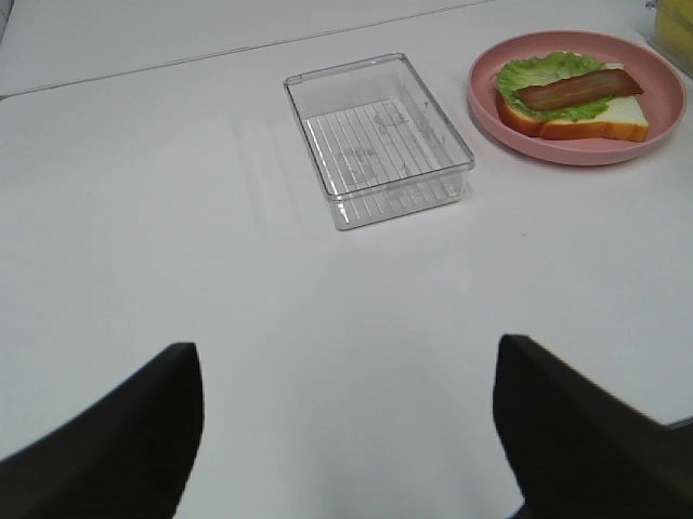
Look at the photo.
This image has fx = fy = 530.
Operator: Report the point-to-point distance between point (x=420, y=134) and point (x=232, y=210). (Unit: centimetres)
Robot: ~21.0 centimetres
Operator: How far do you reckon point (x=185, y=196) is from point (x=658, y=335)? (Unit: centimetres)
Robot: ~41.8 centimetres
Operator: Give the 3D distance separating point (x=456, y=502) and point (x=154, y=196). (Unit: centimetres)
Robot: ~37.7 centimetres
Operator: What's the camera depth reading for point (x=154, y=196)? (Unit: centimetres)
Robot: ~52.2 centimetres
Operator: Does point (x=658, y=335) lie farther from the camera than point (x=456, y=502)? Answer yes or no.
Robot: yes
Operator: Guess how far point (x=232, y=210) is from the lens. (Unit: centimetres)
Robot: ~50.3 centimetres
